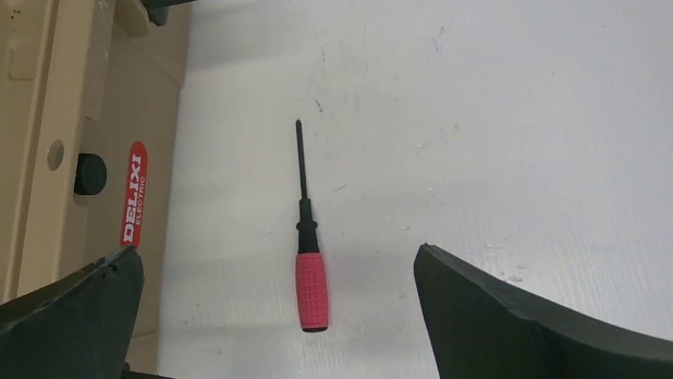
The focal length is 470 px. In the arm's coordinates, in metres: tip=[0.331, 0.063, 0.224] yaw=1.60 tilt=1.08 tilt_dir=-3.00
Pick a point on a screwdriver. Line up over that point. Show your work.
Screwdriver: pixel (309, 286)
Going straight down, the gripper lands at: (341, 275)
Error right in the image ≈ -0.021 m
Error up in the image ≈ -0.008 m
Image right, in the arm's axes = (cos(yaw), sin(yaw)) = (cos(1.60), sin(1.60)) = (-0.029, 1.000)
Image up, in the arm's axes = (-sin(yaw), cos(yaw)) = (-1.000, -0.029)
Move = error right × image right + error up × image up = -0.021 × (-0.029, 1.000) + (-0.008) × (-1.000, -0.029) = (0.009, -0.021) m
Target = tip + move = (0.331, 0.063) + (0.009, -0.021) = (0.340, 0.042) m
Distance to move = √(0.009² + (-0.021)²) = 0.023 m
Lined up before the move (within 0.02 m)? 0.023 ≥ 0.02, so no
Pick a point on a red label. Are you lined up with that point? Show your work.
Red label: pixel (131, 196)
Going straight down, the gripper lands at: (341, 275)
Error right in the image ≈ -0.133 m
Error up in the image ≈ 0.052 m
Image right, in the arm's axes = (cos(yaw), sin(yaw)) = (cos(1.60), sin(1.60)) = (-0.029, 1.000)
Image up, in the arm's axes = (-sin(yaw), cos(yaw)) = (-1.000, -0.029)
Move = error right × image right + error up × image up = -0.133 × (-0.029, 1.000) + 0.052 × (-1.000, -0.029) = (-0.048, -0.135) m
Target = tip + move = (0.331, 0.063) + (-0.048, -0.135) = (0.283, -0.072) m
Distance to move = √((-0.048)² + (-0.135)²) = 0.143 m
Lined up (within 0.02 m)? 0.143 ≥ 0.02, so no
